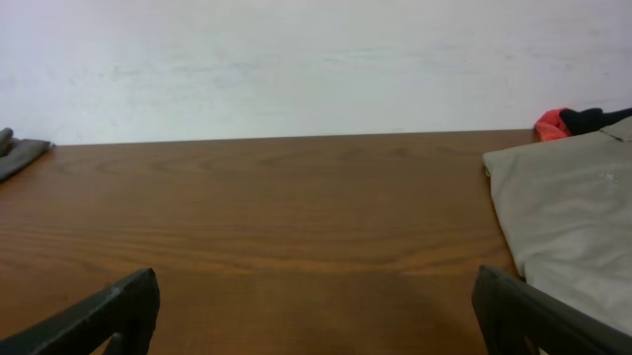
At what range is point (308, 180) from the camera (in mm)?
478

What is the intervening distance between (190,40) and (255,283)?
43.0 cm

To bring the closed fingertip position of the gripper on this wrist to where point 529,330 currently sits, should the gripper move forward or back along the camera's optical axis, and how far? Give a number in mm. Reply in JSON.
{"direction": "back", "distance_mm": 25}

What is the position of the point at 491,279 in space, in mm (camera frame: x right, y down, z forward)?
(49, 28, 87)

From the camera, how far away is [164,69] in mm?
569

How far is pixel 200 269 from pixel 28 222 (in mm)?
299

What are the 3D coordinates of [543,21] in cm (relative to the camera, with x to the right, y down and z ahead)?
(34.7, -23.4, 47.7)

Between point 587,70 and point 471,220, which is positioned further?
point 587,70

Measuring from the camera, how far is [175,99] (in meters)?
0.60

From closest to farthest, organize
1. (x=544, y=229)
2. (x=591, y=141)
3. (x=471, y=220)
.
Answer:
1. (x=544, y=229)
2. (x=471, y=220)
3. (x=591, y=141)

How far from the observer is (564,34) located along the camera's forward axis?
483 millimetres

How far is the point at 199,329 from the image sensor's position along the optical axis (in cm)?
27.7

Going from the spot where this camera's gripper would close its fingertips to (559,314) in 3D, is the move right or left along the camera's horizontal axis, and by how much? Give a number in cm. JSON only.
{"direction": "right", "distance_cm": 5.2}

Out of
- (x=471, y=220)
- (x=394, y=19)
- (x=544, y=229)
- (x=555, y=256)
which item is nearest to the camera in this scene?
(x=555, y=256)

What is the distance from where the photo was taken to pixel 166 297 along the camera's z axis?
311 mm

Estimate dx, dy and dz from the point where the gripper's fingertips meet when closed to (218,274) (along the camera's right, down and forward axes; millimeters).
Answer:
(-98, 67, 237)

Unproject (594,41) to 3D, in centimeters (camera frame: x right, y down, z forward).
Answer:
(43.0, -20.5, 48.5)

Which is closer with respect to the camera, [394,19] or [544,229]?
[544,229]

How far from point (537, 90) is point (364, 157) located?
1.015 feet

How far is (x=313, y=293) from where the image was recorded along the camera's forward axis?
0.991 feet

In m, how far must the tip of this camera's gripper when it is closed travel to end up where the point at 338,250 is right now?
0.26

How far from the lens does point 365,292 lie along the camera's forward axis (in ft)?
0.98

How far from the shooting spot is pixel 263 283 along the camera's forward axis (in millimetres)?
318

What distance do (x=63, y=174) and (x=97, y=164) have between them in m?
0.05

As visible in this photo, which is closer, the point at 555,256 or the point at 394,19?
the point at 555,256

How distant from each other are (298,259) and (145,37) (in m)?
0.47

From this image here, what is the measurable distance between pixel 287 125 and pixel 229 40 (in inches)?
6.87
